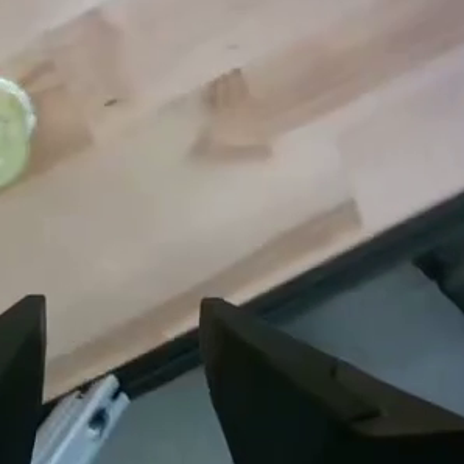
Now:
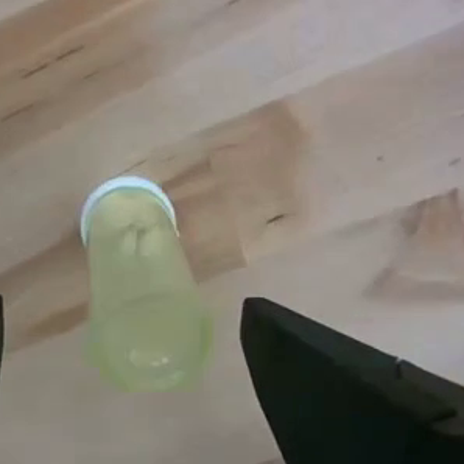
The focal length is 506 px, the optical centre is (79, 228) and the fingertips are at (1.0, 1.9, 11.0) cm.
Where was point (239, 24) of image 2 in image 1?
out of view
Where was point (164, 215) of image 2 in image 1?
[23, 108]
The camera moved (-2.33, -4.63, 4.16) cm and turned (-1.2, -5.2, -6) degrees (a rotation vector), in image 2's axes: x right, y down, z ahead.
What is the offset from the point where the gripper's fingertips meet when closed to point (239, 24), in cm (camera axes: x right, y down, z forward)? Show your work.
Same point in image 1: out of view, so can't triangulate
Estimated depth ≈ 12.7 cm
Right of the camera = (x - centre x) · depth / focal length = (239 - 79) · 12.7 / 506 = 4.0 cm
Down from the camera = (y - centre y) · depth / focal length = (24 - 228) · 12.7 / 506 = -5.1 cm
From the fingertips = (right, down, depth) - fingertips = (4.0, -5.1, 12.7) - (1.0, 1.9, 11.0) = (3.0, -7.0, 1.7) cm
Between the fingers? no
